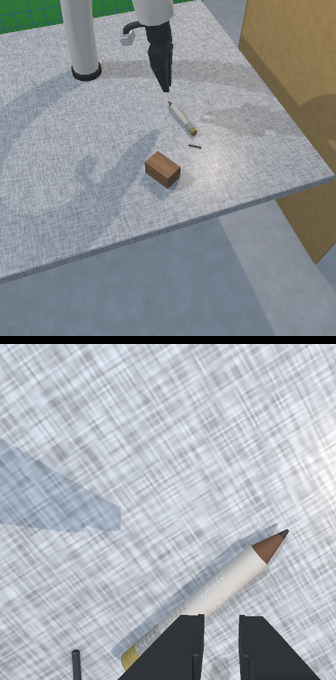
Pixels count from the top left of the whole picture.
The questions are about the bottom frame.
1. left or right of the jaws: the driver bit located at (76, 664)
left
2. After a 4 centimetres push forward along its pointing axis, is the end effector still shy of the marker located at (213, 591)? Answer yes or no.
yes
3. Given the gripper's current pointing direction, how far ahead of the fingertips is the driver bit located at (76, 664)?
~96 millimetres
